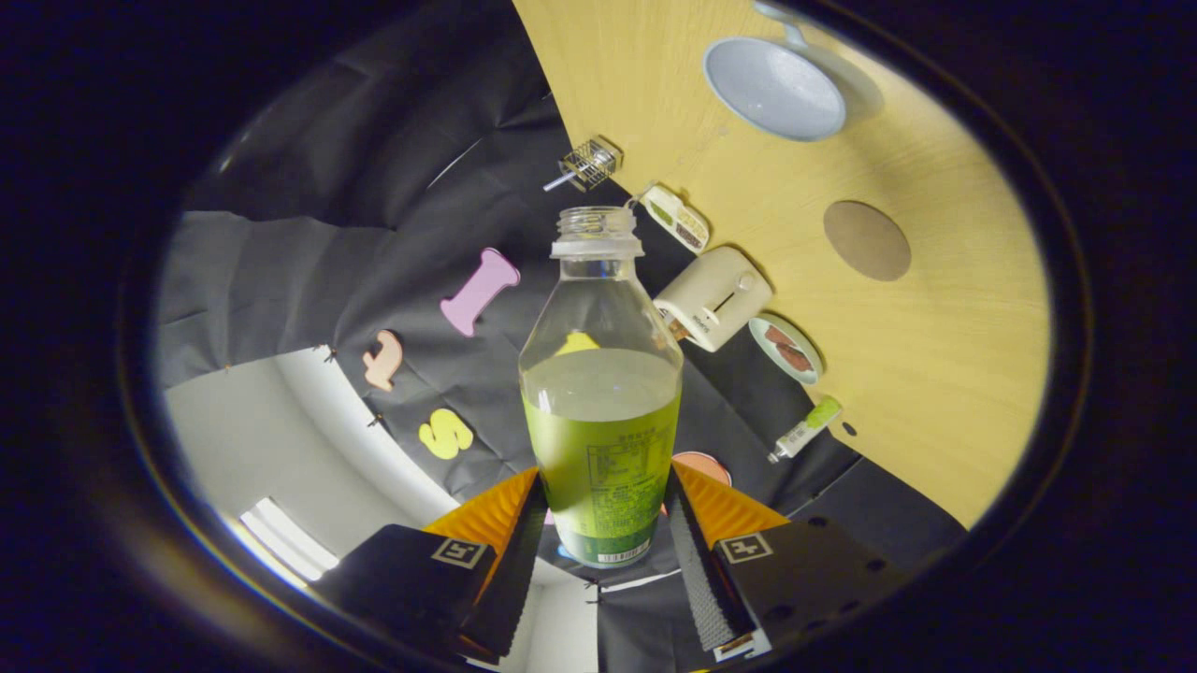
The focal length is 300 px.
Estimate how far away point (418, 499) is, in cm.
108.2
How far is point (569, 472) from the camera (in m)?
0.10
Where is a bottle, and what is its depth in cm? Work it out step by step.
Pixel: (600, 356)
Edge pixels: (521, 387), (680, 387)
Span in the image = 680 - 521 = 159 px
True span: about 5.4 cm
Depth = focal length * true span / span in the image = 300 * 5.4 / 159 = 10.2 cm
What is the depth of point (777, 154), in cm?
23.1
